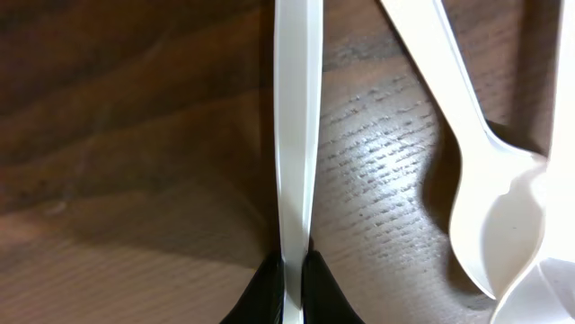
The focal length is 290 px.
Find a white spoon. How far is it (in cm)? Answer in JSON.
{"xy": [298, 13], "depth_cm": 6.1}
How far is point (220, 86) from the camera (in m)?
0.068
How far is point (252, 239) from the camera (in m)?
0.092
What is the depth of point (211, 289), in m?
0.102
